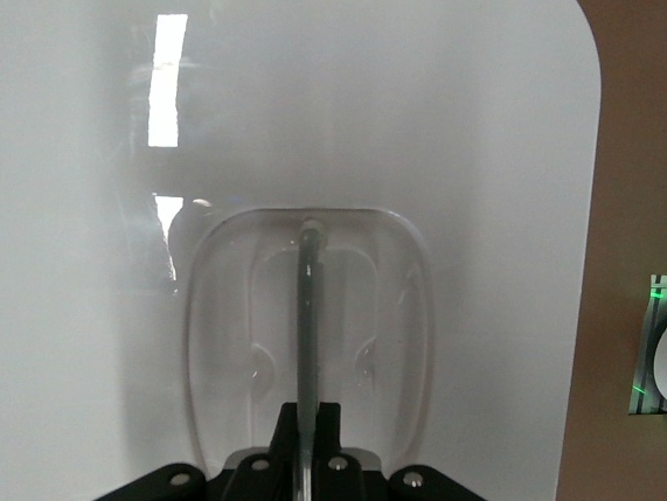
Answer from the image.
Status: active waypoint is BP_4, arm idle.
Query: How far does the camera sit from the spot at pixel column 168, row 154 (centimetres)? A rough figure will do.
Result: Roughly 17 centimeters from the viewpoint.
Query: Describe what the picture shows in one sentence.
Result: A black gripper is positioned around a thin upright-looking rod over a clear, rounded square object on a shiny white surface, with a brown area to the right.
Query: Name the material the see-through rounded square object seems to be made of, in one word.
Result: Plastic
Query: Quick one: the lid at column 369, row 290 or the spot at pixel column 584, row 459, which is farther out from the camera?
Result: It's the spot at pixel column 584, row 459.
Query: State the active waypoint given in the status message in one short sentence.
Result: The active waypoint is BP_4.
